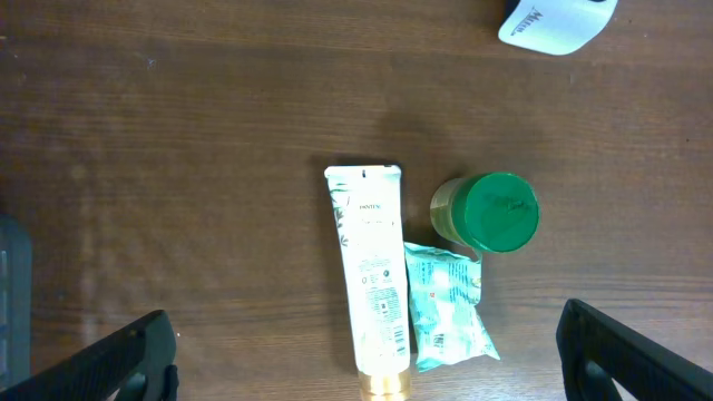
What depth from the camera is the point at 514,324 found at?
38.1cm

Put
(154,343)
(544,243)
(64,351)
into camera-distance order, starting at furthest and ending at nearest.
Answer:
(544,243)
(64,351)
(154,343)

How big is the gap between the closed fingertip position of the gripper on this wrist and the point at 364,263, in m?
0.23

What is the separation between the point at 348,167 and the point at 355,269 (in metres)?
0.09

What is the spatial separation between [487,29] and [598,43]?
13.3cm

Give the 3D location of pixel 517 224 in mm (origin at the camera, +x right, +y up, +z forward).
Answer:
(129, -19, 292)

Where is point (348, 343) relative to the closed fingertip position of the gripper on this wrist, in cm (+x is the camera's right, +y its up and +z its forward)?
(-0.8, -10.7, 26.1)

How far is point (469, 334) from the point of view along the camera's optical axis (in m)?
0.33

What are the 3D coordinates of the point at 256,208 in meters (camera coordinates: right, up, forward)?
(-0.097, -0.007, 0.348)

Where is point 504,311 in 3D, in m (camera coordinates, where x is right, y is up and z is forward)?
(0.154, -0.116, 0.379)

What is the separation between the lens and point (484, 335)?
332 millimetres

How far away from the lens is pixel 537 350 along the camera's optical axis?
1.251 ft

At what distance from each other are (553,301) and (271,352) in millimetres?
299

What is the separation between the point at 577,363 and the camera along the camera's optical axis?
7.6 centimetres

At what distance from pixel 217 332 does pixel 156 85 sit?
0.24 metres

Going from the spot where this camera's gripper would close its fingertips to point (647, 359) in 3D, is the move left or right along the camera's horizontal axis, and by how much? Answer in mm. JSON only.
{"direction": "right", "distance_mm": 52}

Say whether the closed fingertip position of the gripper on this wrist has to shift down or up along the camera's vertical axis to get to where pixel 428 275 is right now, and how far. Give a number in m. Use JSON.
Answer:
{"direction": "down", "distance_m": 0.036}

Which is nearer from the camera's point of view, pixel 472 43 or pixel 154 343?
pixel 154 343

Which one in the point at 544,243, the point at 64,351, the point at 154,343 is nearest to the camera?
the point at 154,343

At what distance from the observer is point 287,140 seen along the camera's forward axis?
0.35 metres

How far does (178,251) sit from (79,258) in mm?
86

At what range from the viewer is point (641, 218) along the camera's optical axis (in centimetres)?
40.4

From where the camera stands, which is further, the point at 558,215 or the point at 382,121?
the point at 558,215

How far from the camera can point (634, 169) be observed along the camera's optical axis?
1.324ft

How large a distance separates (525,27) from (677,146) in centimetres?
23.9

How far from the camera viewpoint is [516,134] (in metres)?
0.39

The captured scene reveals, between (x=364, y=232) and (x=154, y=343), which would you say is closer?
(x=154, y=343)
